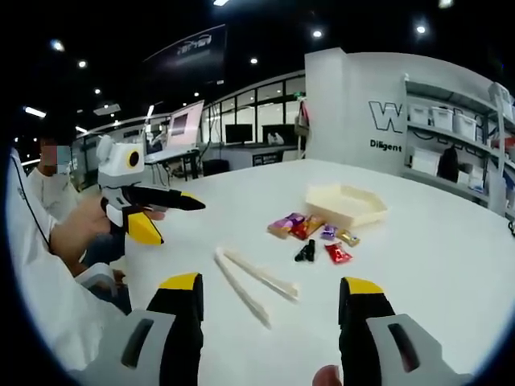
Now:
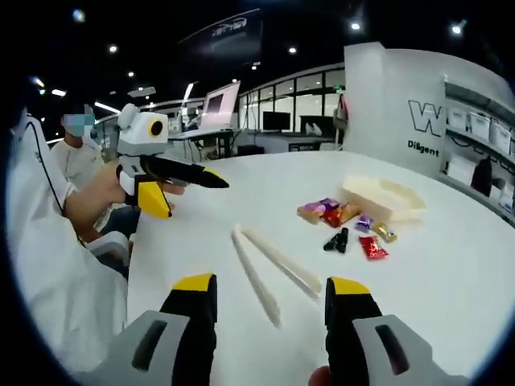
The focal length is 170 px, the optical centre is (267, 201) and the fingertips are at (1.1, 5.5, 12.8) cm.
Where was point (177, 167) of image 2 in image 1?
[156, 194]
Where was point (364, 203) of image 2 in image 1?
[328, 215]
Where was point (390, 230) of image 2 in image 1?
[353, 235]
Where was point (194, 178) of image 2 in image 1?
[173, 203]
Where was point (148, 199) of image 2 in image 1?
[139, 229]
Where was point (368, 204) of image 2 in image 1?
[331, 215]
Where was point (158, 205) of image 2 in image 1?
[150, 234]
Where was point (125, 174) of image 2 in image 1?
[112, 206]
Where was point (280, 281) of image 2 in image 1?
[263, 292]
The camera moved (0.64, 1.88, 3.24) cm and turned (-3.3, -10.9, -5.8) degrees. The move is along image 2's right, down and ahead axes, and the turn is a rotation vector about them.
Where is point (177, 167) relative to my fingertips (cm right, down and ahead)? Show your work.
Same point in image 1: (156, 194)
Lens distortion: too large to triangulate
Estimated depth ≈ 23.2 cm
Right of the camera ≈ -13.9 cm
Down from the camera ≈ -5.2 cm
Offset = (right, down, depth) - fingertips = (-13.9, -5.2, 23.2) - (1.1, 5.5, 12.8) = (-15.0, -10.7, 10.4) cm
Between the fingers? no
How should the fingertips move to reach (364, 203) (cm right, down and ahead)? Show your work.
Same point in image 1: (328, 215)
Lens distortion: significant, but it mostly cancels in the depth
Corrected for the turn = (328, 215) rotated by (3.3, 10.9, 5.8) degrees = (366, 214)
Shift in y = 214 - 203 = 11 px
Pixels from centre = 214 - 201 = 13 px
Depth = (focal length * move down - pixels from centre * move ahead) / shift = (170 * 1.88 - 13 * 3.24) / 11 = (319.6 - 42.12) / 11 = 277.48 / 11 = 25.2 cm
Right of the camera ≈ 16.2 cm
Down from the camera ≈ 0.4 cm
Offset = (right, down, depth) - fingertips = (16.2, 0.4, 25.2) - (1.1, 5.5, 12.8) = (15.1, -5.1, 12.4) cm
Between the fingers? no
